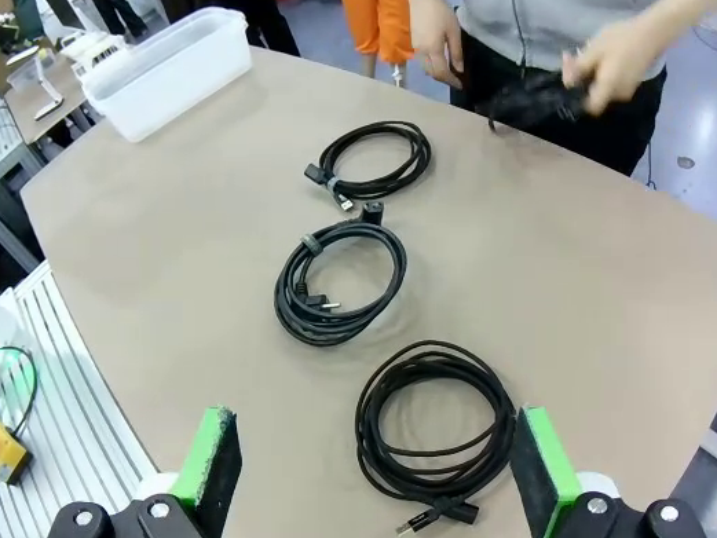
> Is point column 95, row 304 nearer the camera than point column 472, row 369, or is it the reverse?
point column 472, row 369
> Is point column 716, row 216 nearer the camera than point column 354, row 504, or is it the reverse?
point column 354, row 504
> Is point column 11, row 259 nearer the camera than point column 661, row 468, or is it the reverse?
point column 661, row 468
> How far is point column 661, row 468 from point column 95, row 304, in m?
0.686m
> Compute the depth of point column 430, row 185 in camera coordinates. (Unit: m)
0.602m
